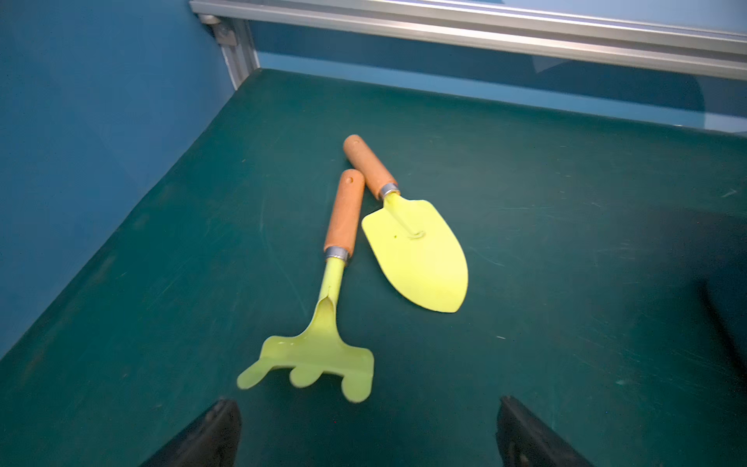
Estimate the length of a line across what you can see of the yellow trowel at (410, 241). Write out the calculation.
Actual size ≈ 17.6 cm
Endpoints: (345, 141), (456, 311)
Size in the image = √((456 − 345)² + (311 − 141)²) = 203 px
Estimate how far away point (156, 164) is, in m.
0.271
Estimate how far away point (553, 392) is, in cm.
16.1
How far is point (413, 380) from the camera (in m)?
0.162
